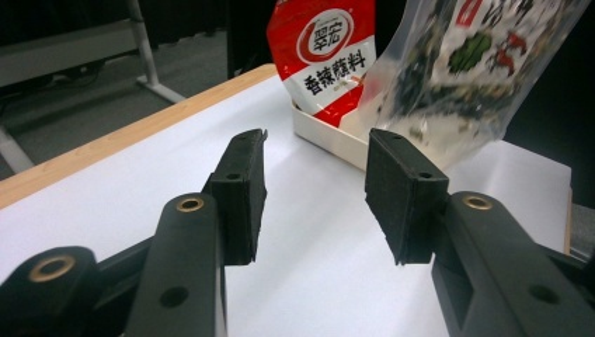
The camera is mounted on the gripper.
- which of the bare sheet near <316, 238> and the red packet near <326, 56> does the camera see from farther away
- The red packet.
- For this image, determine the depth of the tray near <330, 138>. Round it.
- 41 centimeters.
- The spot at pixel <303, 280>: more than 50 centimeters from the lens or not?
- Nope.
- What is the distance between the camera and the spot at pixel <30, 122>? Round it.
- 149 centimeters.
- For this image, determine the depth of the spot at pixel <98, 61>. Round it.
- 187 centimeters.
